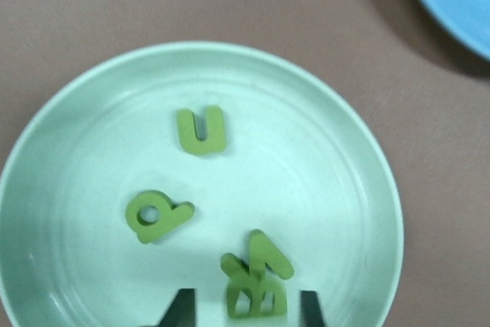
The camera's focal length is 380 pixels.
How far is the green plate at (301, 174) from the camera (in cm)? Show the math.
Actual size ≈ 19.2 cm
Edge pixels: (13, 151), (394, 296)
Apparent size = √((394 − 13)² + (296 − 151)²) = 408 px
Depth = focal length × actual size ÷ apparent size = 380 × 19.2 ÷ 408 = 17.9 cm
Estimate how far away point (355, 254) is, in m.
0.202
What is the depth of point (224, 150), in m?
0.194
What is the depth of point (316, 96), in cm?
18.1
